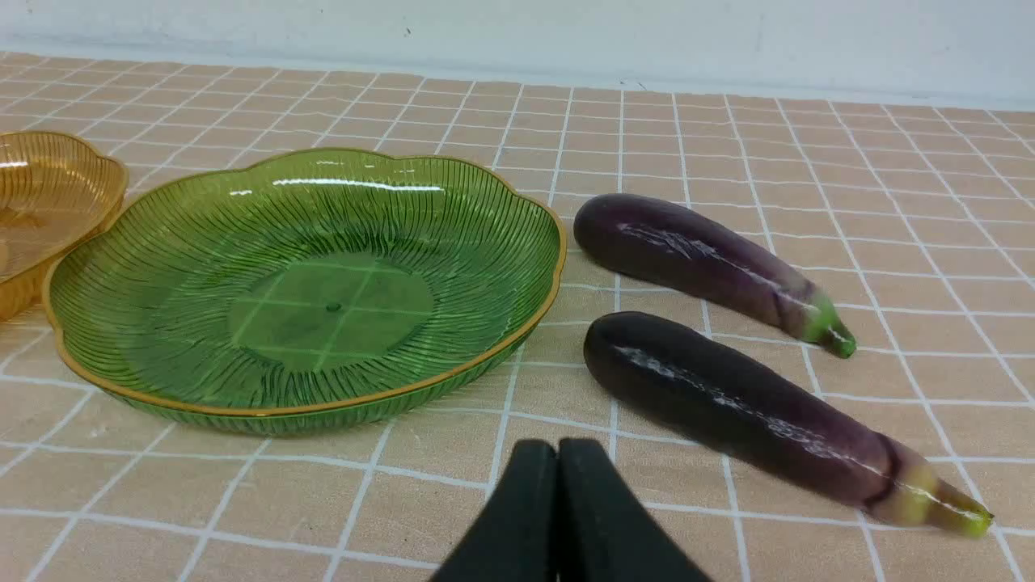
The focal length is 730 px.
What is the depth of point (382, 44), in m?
0.757
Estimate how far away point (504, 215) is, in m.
0.433
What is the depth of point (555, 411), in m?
0.338
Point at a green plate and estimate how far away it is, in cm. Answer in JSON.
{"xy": [307, 288], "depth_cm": 42.0}
